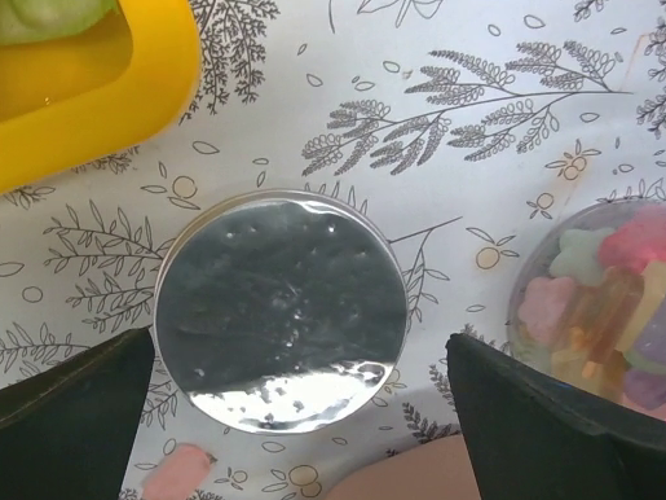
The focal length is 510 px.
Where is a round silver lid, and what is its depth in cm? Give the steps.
Location: (279, 307)
Opposite edges: (154, 313), (408, 313)
Apparent span = 408 - 154 = 254 px
True span: about 8.0 cm
Distance from the camera = focal length * true span / apparent span = 510 * 8.0 / 254 = 16.1 cm
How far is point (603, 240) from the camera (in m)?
0.160
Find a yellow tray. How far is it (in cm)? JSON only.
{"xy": [53, 135], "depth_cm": 9.7}
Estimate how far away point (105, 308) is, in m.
0.171
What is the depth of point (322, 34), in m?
0.154
